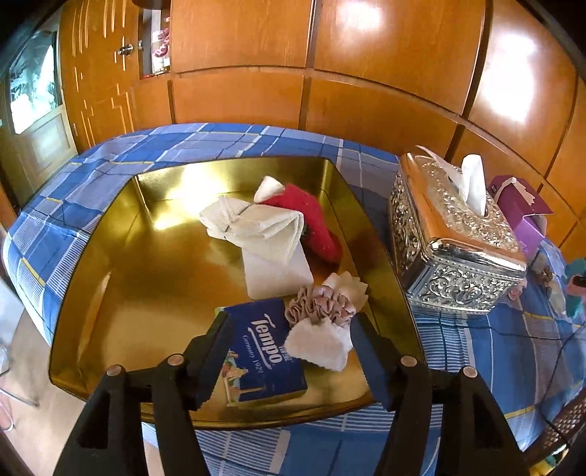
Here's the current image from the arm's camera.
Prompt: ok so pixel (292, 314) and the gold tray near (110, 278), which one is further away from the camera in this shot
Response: That's the gold tray near (110, 278).

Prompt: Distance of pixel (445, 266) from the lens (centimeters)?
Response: Close to 13.8 centimeters.

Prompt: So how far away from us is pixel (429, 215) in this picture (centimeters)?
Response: That's 15.1 centimeters.

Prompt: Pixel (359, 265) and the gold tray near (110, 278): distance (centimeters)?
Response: Somewhere around 27.1 centimeters.

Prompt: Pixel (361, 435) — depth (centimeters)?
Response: 12.3 centimeters or so.

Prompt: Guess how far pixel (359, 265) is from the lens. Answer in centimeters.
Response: Maybe 21.5 centimeters.

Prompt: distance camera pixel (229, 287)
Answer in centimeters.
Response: Maybe 20.1 centimeters.

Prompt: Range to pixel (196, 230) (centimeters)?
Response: 24.3 centimeters.

